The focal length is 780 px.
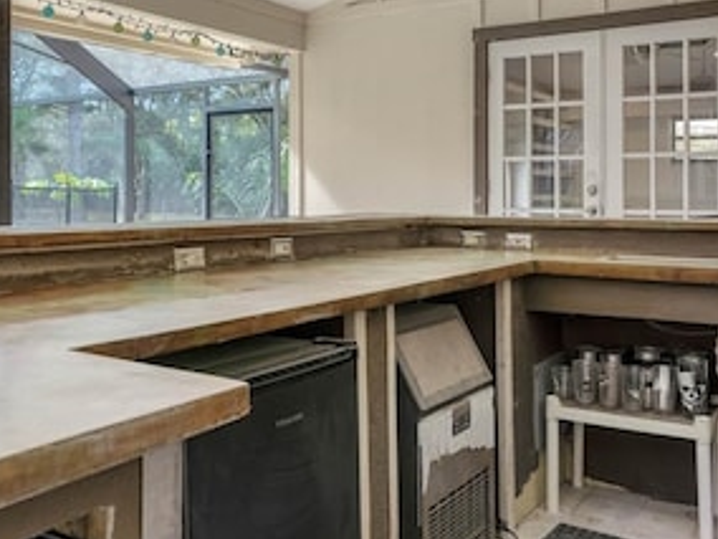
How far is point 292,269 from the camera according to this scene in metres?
2.65

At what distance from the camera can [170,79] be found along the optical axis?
7.10m

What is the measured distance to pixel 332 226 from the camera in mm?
3096

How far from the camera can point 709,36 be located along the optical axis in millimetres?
4678

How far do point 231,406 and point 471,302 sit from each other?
1857 mm

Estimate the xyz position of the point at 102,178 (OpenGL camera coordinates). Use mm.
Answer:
(-2228, 805, -6832)

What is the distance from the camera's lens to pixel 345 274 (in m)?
2.48

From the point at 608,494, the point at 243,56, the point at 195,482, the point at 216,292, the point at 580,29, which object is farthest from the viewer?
the point at 243,56

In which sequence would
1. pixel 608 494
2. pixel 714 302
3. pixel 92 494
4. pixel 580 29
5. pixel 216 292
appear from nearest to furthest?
pixel 92 494
pixel 216 292
pixel 714 302
pixel 608 494
pixel 580 29

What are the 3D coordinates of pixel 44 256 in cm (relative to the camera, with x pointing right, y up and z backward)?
(-86, 4, -217)

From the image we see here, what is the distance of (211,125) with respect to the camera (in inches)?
288

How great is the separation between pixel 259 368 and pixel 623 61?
4.16 metres

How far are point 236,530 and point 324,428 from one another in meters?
0.31

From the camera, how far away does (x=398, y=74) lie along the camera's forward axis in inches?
234

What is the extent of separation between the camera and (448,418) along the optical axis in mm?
2377

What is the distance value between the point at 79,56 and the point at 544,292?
15.9 feet

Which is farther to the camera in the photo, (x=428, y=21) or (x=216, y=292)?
(x=428, y=21)

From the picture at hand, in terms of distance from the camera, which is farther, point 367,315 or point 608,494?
point 608,494

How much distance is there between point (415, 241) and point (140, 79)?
170 inches

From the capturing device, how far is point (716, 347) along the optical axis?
293 cm

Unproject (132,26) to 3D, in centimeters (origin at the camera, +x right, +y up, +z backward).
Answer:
(-155, 167, -531)

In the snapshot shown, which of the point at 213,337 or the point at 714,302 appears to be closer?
the point at 213,337

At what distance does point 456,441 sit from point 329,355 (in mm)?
820
